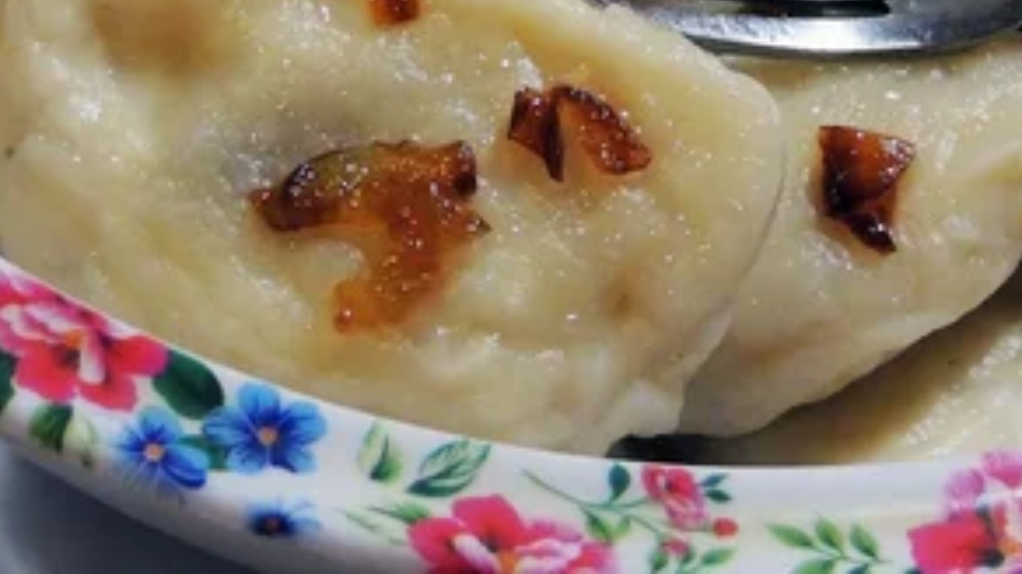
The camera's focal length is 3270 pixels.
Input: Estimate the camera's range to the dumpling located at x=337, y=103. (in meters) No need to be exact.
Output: Looks like 0.30 m.
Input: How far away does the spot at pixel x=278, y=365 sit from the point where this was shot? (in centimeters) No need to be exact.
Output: About 29 cm.
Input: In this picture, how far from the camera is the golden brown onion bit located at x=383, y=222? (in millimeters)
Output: The depth is 296 mm.
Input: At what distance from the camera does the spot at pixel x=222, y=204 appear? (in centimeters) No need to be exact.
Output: 30 cm from the camera.
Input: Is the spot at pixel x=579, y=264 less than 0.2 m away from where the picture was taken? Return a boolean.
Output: False
